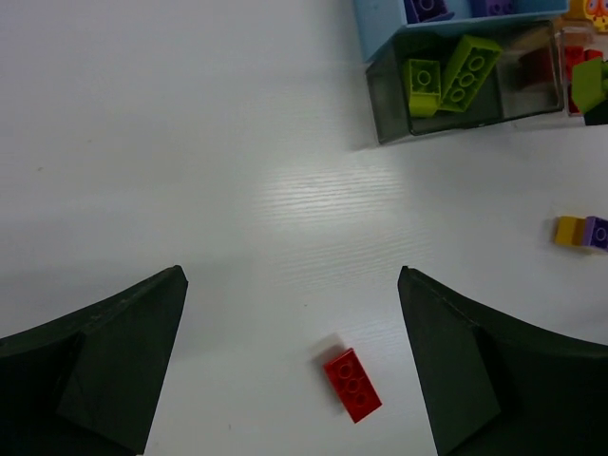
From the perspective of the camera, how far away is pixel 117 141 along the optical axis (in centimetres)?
29.7

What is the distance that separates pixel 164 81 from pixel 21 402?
0.292 meters

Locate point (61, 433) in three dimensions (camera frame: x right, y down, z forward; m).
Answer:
(-0.050, 0.042, 0.075)

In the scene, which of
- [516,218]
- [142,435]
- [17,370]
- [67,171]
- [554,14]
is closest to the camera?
[17,370]

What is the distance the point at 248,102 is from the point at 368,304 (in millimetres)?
216

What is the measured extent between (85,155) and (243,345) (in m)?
0.204

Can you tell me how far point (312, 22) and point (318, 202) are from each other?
0.164 m

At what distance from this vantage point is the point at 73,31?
0.941ft

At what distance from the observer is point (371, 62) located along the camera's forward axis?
0.349 meters

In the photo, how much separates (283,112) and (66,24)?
180 mm

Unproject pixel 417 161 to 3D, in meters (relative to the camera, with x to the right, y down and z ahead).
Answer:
(0.109, -0.066, 0.368)

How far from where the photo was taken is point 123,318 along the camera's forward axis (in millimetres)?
100

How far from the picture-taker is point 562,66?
35.3 centimetres

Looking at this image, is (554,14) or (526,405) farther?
(554,14)

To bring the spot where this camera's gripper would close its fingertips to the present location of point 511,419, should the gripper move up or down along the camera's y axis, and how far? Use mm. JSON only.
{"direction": "down", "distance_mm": 17}

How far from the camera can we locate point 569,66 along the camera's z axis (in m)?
0.358

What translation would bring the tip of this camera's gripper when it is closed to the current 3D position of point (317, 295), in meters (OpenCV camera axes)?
(0.016, 0.044, 0.196)

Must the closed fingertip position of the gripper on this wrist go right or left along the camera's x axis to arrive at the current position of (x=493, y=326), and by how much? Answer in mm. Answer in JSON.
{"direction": "right", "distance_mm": 49}

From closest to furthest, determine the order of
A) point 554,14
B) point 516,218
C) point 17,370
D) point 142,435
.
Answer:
point 17,370 < point 142,435 < point 554,14 < point 516,218

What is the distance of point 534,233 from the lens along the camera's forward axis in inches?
16.06

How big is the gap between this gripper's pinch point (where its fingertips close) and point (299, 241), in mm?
190

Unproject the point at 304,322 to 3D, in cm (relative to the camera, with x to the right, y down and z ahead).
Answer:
(-0.3, 8.7, 34.3)

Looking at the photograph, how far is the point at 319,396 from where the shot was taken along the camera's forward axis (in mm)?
349

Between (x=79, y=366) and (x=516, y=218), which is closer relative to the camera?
(x=79, y=366)

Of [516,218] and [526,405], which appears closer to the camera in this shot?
[526,405]

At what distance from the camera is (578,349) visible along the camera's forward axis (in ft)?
0.206

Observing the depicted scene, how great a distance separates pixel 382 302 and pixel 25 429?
322 mm
